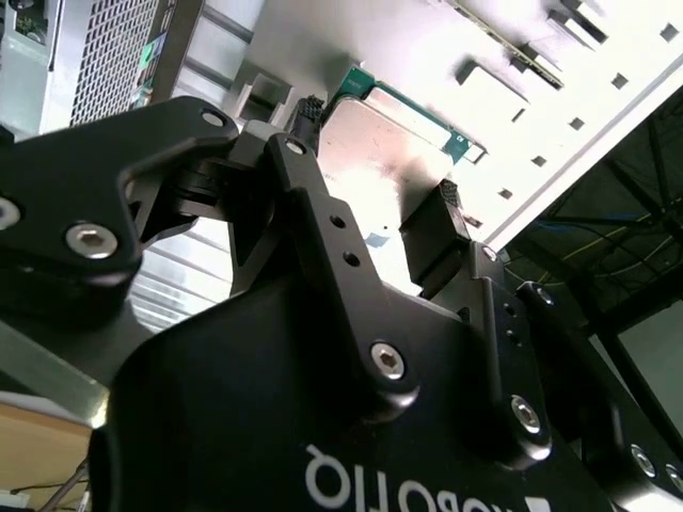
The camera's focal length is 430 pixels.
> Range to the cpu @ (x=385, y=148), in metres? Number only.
0.142
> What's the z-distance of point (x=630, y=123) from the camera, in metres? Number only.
0.341
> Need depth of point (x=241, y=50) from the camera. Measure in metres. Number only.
0.302
